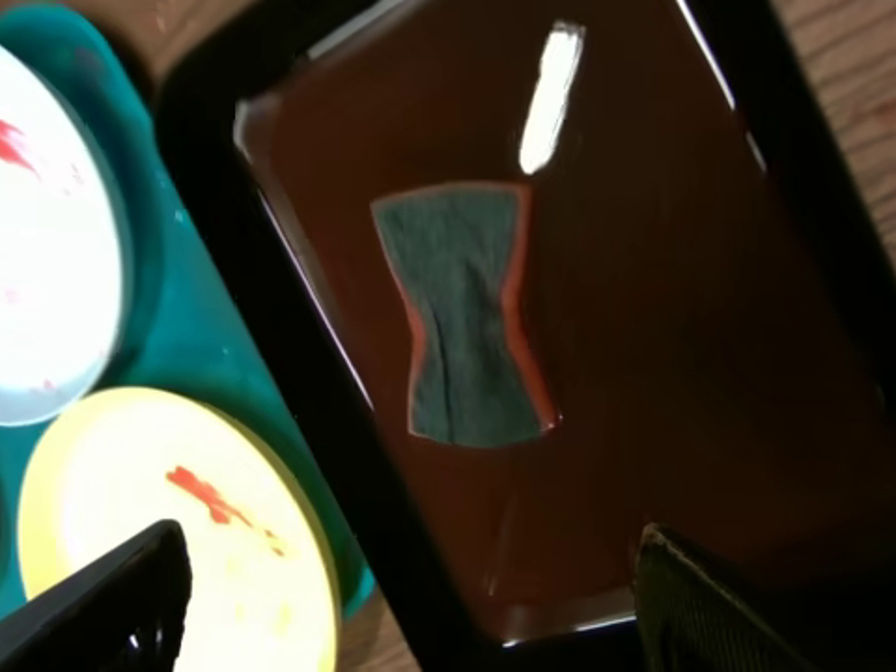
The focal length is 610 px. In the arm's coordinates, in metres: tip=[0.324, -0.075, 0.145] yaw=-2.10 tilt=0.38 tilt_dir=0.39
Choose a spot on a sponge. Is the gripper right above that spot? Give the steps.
Sponge: at (467, 320)
Going straight down, the gripper lands at: (517, 366)
Error right in the image ≈ -0.018 m
Error up in the image ≈ 0.016 m
Image right, in the arm's axes = (cos(yaw), sin(yaw)) = (cos(-2.10), sin(-2.10)) = (-0.505, -0.863)
Image up, in the arm's axes = (-sin(yaw), cos(yaw)) = (0.863, -0.505)
Move = error right × image right + error up × image up = -0.018 × (-0.505, -0.863) + 0.016 × (0.863, -0.505) = (0.023, 0.007) m
Target = tip + move = (0.324, -0.075) + (0.023, 0.007) = (0.347, -0.068) m
Distance to move = √(0.023² + 0.007²) = 0.024 m
Lined up (within 0.02 m)? 0.024 ≥ 0.02, so no
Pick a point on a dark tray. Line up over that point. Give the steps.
Dark tray: at (714, 280)
Going straight down, the gripper lands at: (517, 366)
Error right in the image ≈ 0.062 m
Error up in the image ≈ 0.031 m
Image right, in the arm's axes = (cos(yaw), sin(yaw)) = (cos(-2.10), sin(-2.10)) = (-0.505, -0.863)
Image up, in the arm's axes = (-sin(yaw), cos(yaw)) = (0.863, -0.505)
Move = error right × image right + error up × image up = 0.062 × (-0.505, -0.863) + 0.031 × (0.863, -0.505) = (-0.005, -0.069) m
Target = tip + move = (0.324, -0.075) + (-0.005, -0.069) = (0.319, -0.144) m
Distance to move = √((-0.005)² + (-0.069)²) = 0.069 m
Lined up to begin with (within 0.02 m)? 0.069 ≥ 0.02, so no
